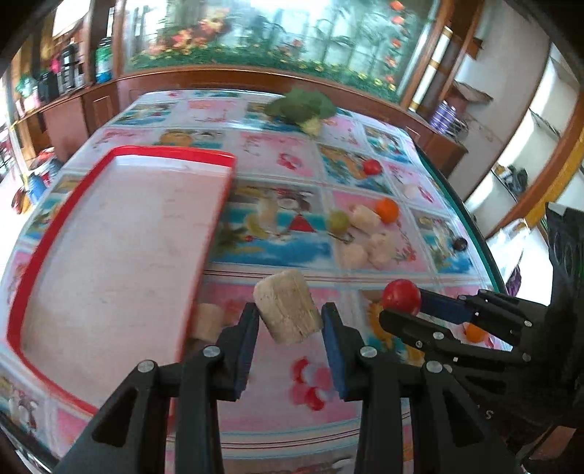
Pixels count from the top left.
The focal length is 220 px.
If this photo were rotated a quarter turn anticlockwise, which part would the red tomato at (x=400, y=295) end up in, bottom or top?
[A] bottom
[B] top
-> B
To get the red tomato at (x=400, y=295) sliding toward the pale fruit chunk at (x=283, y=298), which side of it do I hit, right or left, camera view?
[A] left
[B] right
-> B
